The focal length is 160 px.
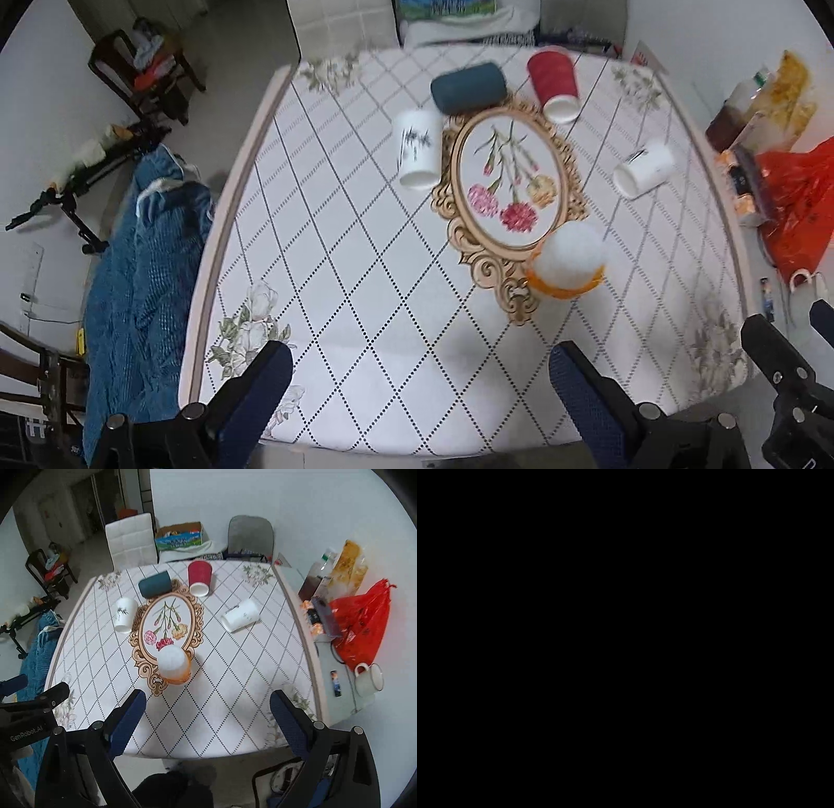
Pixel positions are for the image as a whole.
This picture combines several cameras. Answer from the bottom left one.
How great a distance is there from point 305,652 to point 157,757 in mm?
476

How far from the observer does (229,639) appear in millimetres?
426

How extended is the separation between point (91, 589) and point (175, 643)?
0.504 m

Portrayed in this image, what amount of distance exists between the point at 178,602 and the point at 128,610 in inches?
6.24

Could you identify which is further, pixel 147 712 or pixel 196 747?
pixel 147 712

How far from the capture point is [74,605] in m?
1.497

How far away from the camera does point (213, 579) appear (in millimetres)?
548

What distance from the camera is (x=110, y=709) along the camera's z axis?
32.2cm

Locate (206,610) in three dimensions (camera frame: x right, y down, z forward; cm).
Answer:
(-0.3, -10.7, 47.4)

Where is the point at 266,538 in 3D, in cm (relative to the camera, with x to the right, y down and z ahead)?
(49.2, -88.5, 104.5)

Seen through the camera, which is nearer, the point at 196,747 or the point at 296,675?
the point at 196,747

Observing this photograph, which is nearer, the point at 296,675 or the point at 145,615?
the point at 296,675

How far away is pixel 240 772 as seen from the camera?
2.518ft

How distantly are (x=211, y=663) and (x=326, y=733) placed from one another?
336 mm

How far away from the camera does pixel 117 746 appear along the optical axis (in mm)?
68

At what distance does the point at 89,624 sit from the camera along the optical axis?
1.469ft

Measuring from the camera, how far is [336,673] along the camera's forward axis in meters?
0.367
